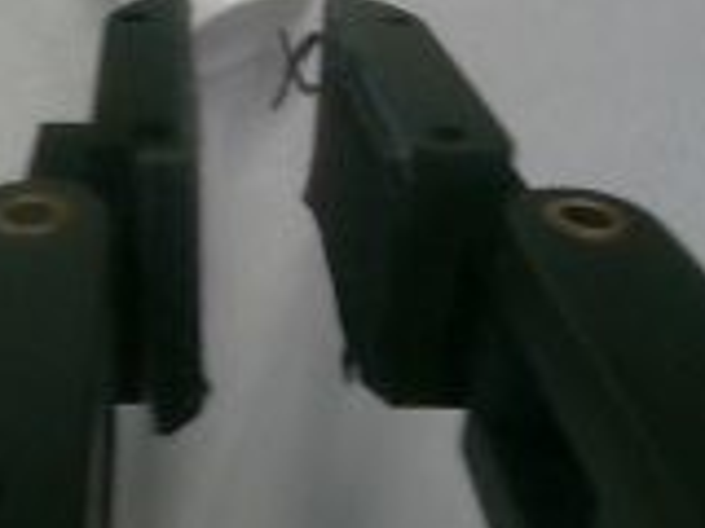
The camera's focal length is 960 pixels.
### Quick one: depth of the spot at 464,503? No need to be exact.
Maybe 0.14 m.

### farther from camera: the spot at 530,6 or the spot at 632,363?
The farther one is the spot at 530,6.

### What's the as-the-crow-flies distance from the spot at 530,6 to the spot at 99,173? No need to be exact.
About 0.10 m, straight-line.

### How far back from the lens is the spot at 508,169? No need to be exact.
About 0.09 m from the camera.

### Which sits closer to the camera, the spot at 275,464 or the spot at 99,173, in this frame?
The spot at 99,173 is the nearer one.

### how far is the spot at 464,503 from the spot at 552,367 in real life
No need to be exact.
They're about 0.07 m apart.

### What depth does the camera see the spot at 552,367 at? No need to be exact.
0.07 m, roughly.

